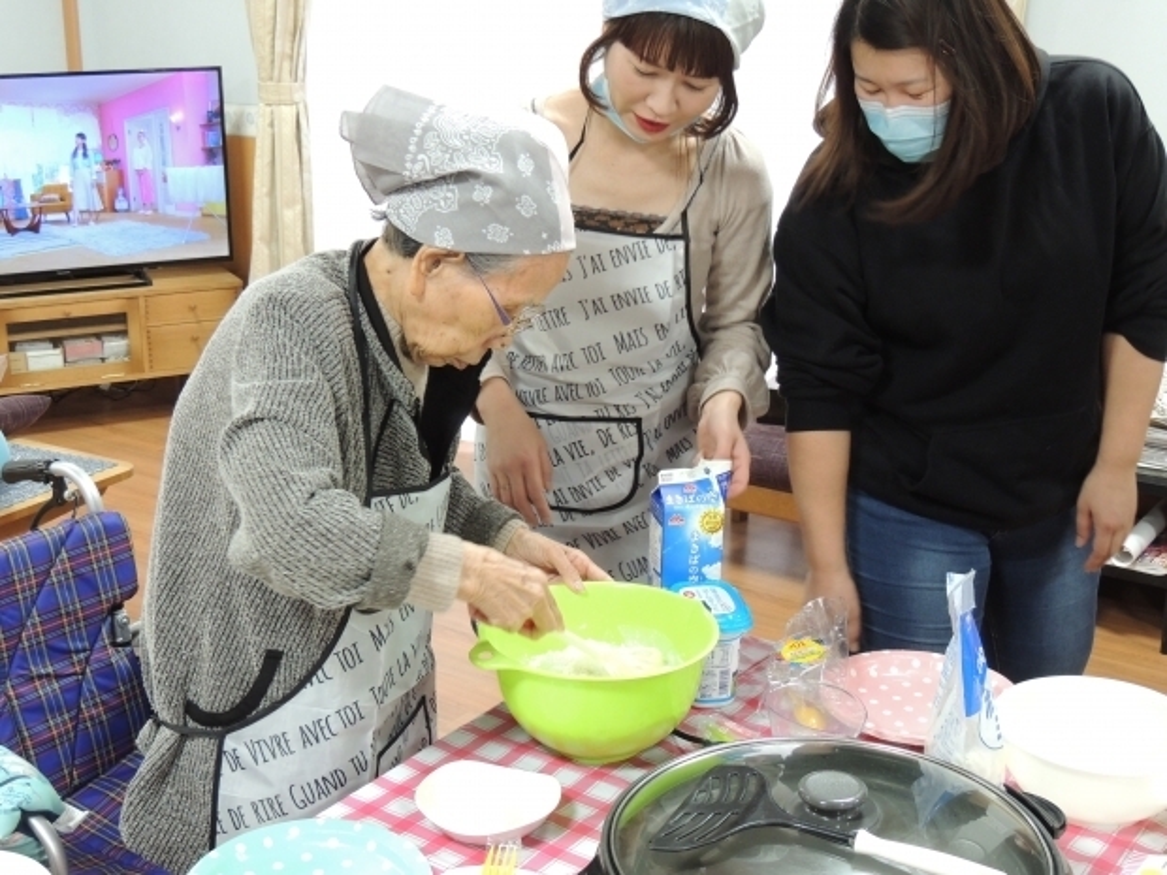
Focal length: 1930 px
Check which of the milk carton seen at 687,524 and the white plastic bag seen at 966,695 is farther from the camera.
the milk carton

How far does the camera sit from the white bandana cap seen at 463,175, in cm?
199.0 cm

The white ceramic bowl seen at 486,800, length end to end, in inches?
5.8 in

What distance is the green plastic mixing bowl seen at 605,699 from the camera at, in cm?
202.3 cm

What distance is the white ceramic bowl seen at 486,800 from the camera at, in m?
2.000 m

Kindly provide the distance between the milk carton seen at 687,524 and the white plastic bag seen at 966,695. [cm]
43.7 cm

